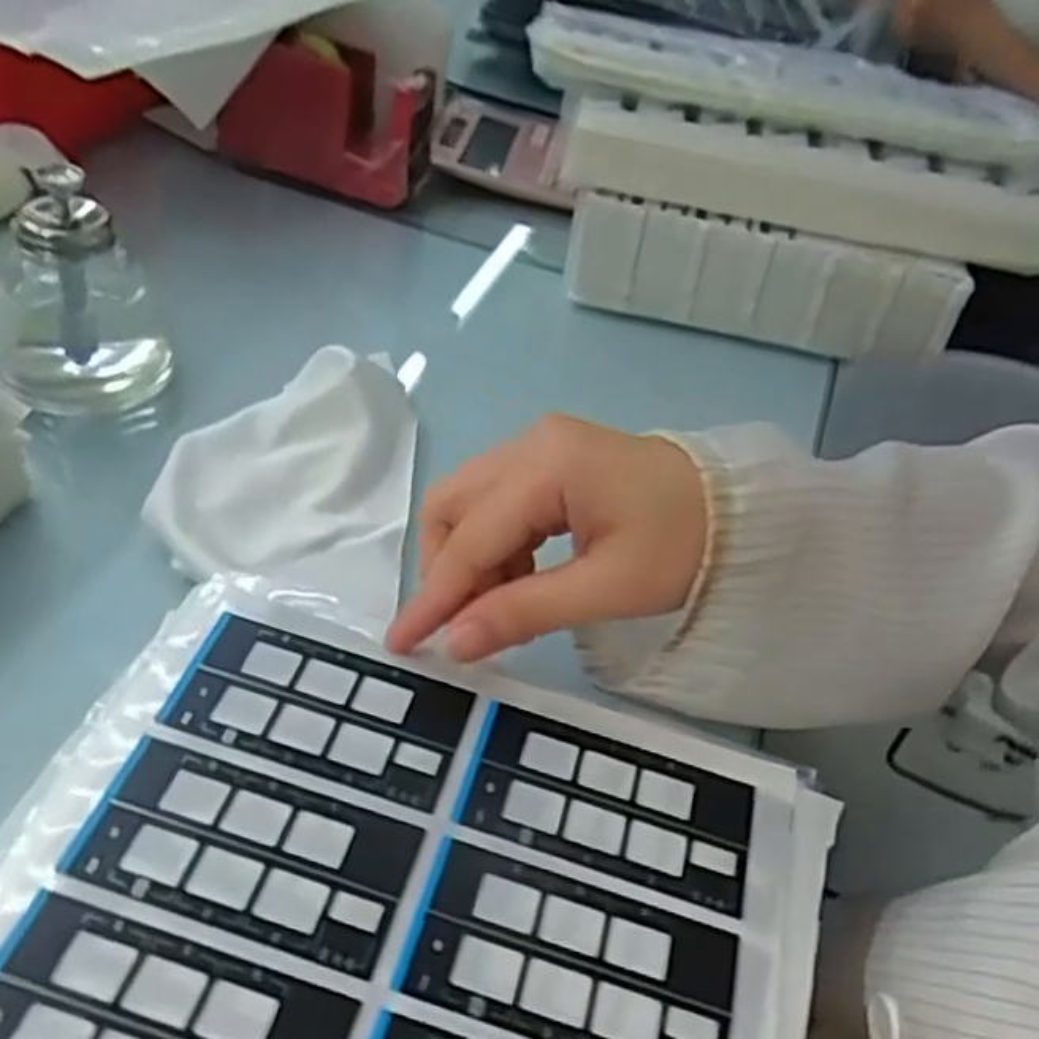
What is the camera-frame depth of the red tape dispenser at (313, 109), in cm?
63.3
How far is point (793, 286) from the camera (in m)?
0.570
